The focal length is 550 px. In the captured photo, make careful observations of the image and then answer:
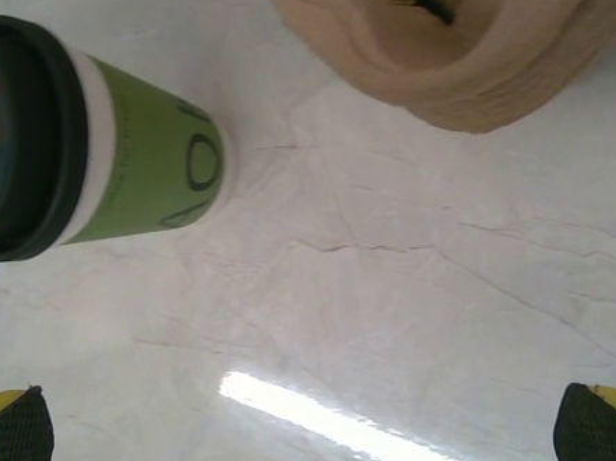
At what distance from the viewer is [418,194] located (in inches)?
9.50

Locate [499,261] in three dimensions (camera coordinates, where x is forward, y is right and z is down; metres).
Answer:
(0.226, 0.078, 0.013)

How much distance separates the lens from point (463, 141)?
9.15 inches

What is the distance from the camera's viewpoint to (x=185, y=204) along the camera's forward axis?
0.819 ft

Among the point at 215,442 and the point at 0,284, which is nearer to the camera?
the point at 215,442

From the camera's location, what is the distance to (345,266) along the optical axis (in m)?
0.26

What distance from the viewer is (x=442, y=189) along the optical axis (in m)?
0.24

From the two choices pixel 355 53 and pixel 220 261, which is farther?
pixel 220 261

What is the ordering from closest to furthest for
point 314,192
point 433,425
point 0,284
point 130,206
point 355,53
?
point 355,53 < point 130,206 < point 433,425 < point 314,192 < point 0,284

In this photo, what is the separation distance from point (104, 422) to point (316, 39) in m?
0.27

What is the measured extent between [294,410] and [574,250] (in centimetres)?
14.7

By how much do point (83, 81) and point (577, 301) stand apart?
0.653 feet

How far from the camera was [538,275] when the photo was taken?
0.22 meters

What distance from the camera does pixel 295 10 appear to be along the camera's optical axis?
0.531 feet

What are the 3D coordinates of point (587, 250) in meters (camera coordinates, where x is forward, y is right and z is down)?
(0.212, 0.107, 0.008)

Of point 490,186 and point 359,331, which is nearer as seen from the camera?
point 490,186

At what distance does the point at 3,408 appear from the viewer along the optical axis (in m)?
0.08

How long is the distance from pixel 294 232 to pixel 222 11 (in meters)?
0.12

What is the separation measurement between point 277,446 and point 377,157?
150 mm

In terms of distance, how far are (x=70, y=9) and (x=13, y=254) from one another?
21.7 cm

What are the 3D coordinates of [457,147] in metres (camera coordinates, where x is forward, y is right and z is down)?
(0.233, 0.063, -0.035)

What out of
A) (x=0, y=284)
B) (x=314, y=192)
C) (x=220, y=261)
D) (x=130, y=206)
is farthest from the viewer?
(x=0, y=284)

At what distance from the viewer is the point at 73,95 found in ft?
0.59
